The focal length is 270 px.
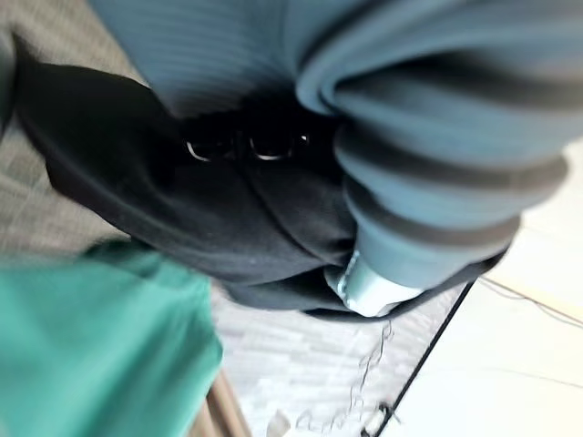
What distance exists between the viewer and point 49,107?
11.6 cm

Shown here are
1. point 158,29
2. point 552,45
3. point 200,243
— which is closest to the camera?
point 552,45

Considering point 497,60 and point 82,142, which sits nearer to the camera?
point 497,60

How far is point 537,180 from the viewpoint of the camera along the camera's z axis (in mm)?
62

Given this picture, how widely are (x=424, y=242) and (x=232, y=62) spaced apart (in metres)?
0.076

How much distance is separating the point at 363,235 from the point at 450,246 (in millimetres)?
23

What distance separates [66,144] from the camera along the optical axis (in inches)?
4.47

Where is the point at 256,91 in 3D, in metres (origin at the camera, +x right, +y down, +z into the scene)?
(-0.013, -0.042, 0.085)

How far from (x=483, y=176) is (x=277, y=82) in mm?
60

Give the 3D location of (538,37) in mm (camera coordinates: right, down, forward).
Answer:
(37, -30, 43)

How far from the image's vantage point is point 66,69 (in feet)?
0.404

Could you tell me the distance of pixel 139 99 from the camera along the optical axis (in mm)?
119

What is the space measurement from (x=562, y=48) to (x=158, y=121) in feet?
0.409

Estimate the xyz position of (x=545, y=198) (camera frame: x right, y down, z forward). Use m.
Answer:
(0.058, -0.007, 0.065)

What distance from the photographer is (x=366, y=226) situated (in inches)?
3.05

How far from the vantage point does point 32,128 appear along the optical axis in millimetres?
117

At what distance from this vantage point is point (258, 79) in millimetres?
82

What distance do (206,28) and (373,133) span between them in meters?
0.051

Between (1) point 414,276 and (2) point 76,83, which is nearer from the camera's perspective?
(1) point 414,276

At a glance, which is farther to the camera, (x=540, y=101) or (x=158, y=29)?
(x=158, y=29)

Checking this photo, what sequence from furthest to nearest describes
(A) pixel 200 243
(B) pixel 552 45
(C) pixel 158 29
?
(A) pixel 200 243
(C) pixel 158 29
(B) pixel 552 45

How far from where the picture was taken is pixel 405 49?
5.0 cm
